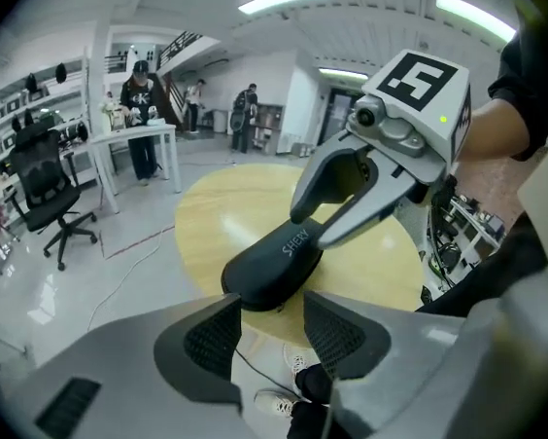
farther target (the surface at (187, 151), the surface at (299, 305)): surface at (187, 151)
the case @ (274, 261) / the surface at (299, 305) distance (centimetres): 7
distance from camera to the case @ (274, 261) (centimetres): 13
